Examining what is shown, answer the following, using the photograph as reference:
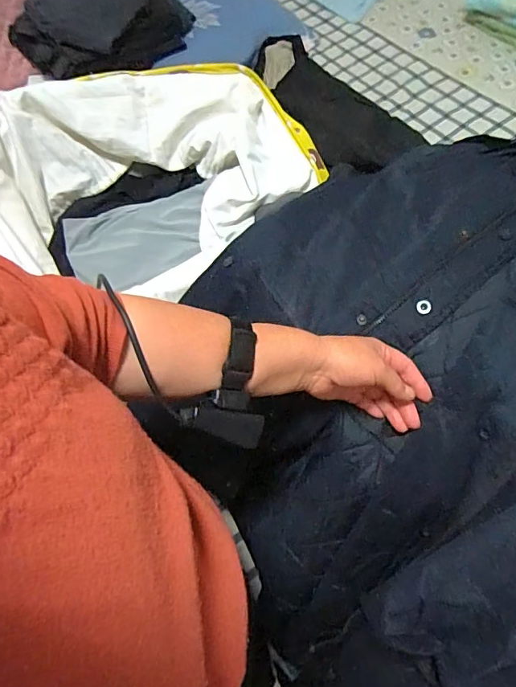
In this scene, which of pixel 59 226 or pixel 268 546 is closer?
pixel 268 546

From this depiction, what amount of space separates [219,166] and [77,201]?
9.58 inches

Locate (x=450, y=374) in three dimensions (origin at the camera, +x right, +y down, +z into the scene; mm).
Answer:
(204, 32, 477)

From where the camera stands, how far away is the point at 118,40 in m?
1.19

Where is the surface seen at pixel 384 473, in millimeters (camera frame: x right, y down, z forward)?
(139, 141, 505)

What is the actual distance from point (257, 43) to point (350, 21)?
0.34 metres

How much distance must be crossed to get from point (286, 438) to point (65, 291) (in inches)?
12.79

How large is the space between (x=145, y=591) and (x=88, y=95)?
2.419ft

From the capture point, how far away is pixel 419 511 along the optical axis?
0.49m

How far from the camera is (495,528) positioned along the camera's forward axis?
444mm

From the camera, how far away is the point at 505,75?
1231 millimetres

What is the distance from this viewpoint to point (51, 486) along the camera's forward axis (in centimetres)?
21.6

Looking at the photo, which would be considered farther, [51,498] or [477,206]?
[477,206]

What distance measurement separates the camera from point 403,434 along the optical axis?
0.50 meters

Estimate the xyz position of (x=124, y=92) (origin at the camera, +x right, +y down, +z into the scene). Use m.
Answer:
(-0.218, -0.412, 0.727)

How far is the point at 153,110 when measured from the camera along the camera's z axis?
75.5cm

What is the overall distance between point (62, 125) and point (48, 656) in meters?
0.75

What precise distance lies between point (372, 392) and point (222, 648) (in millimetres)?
280

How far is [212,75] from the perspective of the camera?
74.3 cm

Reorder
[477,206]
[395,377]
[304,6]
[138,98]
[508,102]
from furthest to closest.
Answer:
[304,6]
[508,102]
[138,98]
[477,206]
[395,377]

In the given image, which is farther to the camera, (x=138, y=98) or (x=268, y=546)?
(x=138, y=98)

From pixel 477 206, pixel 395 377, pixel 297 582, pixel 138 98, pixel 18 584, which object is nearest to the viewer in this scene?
pixel 18 584

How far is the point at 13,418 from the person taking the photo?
21.4cm
